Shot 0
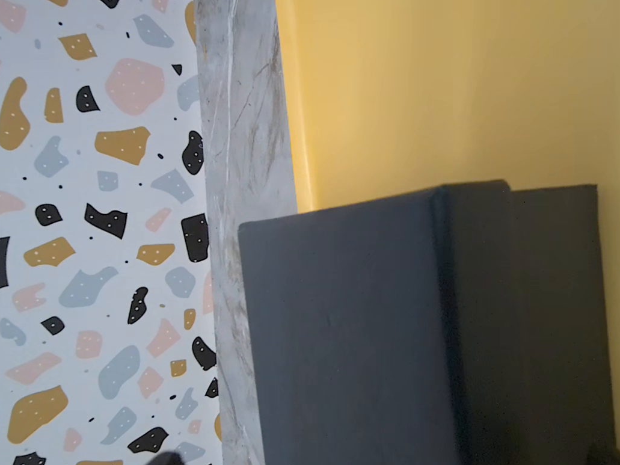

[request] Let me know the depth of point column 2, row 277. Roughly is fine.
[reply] 48 cm
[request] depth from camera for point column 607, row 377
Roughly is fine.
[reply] 11 cm
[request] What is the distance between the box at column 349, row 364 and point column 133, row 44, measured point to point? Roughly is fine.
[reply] 49 cm
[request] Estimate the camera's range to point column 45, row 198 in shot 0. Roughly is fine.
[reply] 48 cm
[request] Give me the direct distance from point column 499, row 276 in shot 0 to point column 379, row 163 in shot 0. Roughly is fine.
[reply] 14 cm
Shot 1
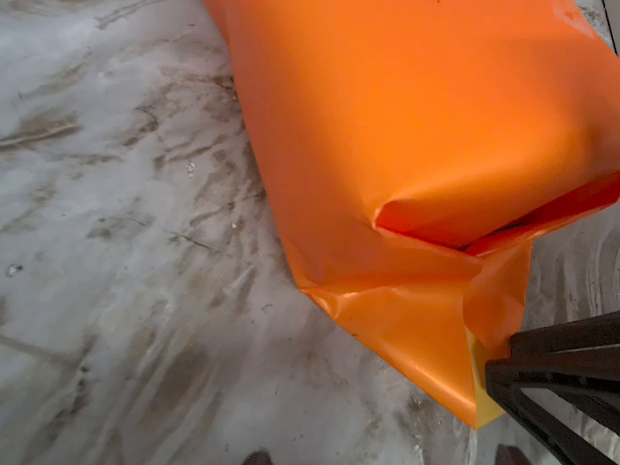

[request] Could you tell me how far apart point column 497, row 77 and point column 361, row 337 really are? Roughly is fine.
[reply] 10 cm
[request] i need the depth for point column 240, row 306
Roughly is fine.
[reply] 16 cm
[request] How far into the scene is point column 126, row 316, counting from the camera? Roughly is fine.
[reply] 15 cm
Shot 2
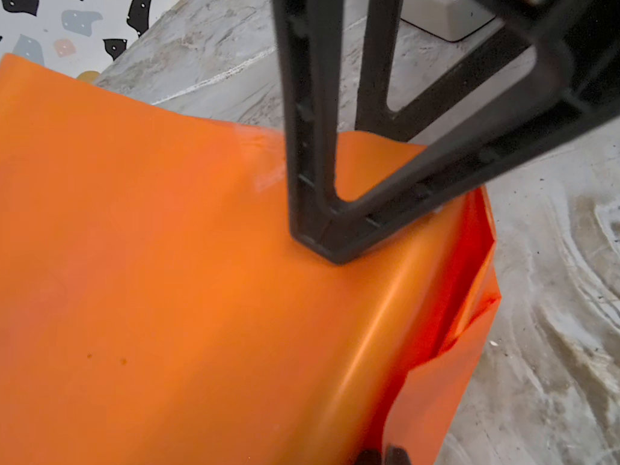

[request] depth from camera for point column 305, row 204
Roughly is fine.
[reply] 9 cm
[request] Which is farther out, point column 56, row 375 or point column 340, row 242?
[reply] point column 56, row 375
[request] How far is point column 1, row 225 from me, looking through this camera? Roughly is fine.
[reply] 17 cm
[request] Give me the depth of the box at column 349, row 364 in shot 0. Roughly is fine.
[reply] 11 cm
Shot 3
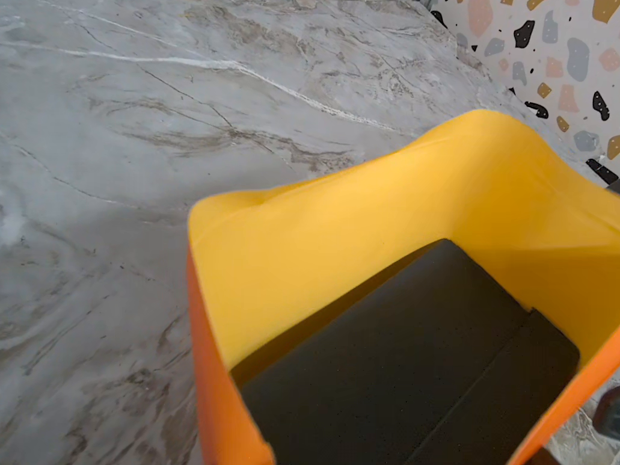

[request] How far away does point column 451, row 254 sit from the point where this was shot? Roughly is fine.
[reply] 17 cm
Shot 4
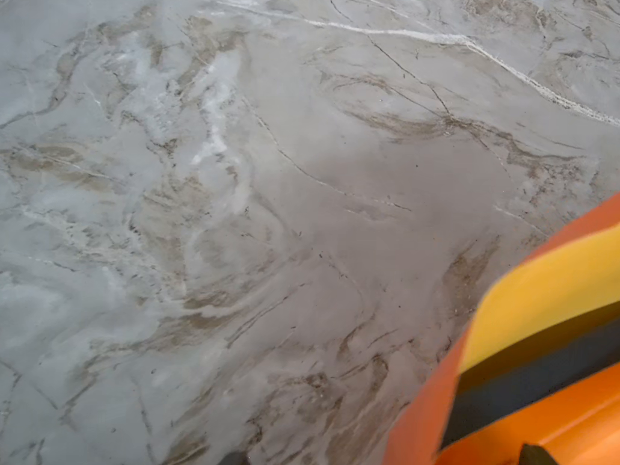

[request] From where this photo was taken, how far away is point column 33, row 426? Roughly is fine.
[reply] 22 cm
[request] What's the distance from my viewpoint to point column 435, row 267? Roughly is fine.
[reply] 25 cm
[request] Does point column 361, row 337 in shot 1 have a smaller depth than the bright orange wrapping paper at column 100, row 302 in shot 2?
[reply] no
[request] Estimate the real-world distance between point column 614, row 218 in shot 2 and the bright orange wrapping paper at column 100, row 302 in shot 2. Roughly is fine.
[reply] 19 cm
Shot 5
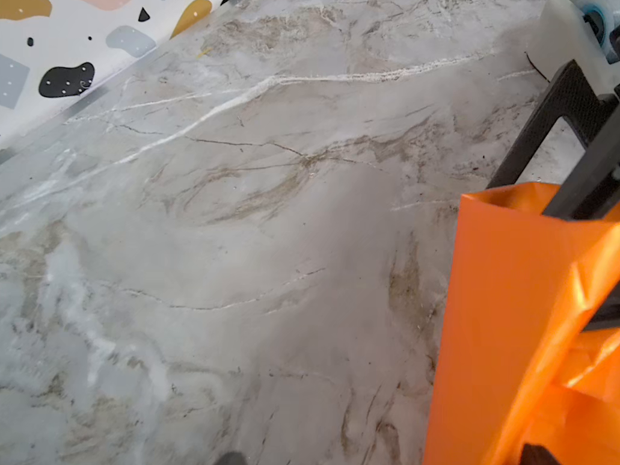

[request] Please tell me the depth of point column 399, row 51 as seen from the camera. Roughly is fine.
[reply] 37 cm
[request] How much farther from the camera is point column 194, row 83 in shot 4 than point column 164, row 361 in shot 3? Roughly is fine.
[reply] 6 cm
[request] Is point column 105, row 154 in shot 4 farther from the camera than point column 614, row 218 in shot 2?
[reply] yes
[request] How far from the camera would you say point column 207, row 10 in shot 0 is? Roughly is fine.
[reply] 44 cm
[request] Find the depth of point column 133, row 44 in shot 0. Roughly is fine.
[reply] 50 cm
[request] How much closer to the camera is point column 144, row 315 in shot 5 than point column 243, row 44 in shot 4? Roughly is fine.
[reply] 7 cm
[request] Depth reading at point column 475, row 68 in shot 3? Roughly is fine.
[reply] 60 cm
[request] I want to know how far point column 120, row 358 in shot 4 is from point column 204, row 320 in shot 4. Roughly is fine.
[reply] 4 cm
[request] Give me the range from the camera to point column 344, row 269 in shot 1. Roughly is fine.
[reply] 13 cm
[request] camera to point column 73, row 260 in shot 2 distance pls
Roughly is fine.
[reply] 15 cm
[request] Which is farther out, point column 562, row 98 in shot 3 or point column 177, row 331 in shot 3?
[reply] point column 562, row 98 in shot 3
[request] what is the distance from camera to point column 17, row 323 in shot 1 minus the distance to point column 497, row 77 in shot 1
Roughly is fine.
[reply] 3 cm
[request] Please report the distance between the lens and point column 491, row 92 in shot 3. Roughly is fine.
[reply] 57 cm
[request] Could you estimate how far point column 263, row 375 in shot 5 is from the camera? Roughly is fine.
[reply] 24 cm
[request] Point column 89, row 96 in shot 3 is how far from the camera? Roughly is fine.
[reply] 37 cm
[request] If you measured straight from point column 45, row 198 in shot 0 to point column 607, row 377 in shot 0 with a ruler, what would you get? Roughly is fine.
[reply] 52 cm
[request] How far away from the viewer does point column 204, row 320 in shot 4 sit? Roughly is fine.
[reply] 24 cm
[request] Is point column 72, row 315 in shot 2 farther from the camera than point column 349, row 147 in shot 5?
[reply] no
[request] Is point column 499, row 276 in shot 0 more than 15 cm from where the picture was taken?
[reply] no
